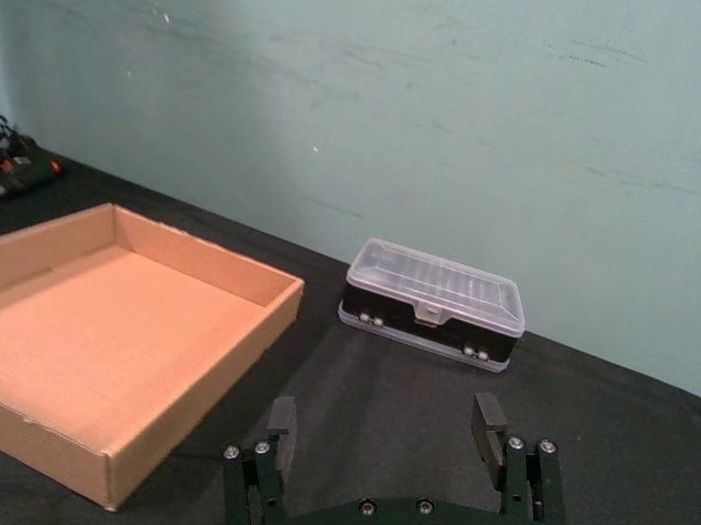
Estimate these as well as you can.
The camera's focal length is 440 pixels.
(1) Would you say pixel (154, 101) sits under 200 cm away from the camera? (Y/N)
Solution: Y
(2) Would you say pixel (99, 512) sits under 40 cm away from the camera? (Y/N)
Solution: Y
(3) Would you say pixel (343, 37) sits under 28 cm away from the camera? (Y/N)
Solution: N
(4) Would you say pixel (482, 208) sits under 90 cm away from the camera? (Y/N)
Solution: Y
(5) Would you say pixel (631, 165) sits under 90 cm away from the camera? (Y/N)
Solution: Y
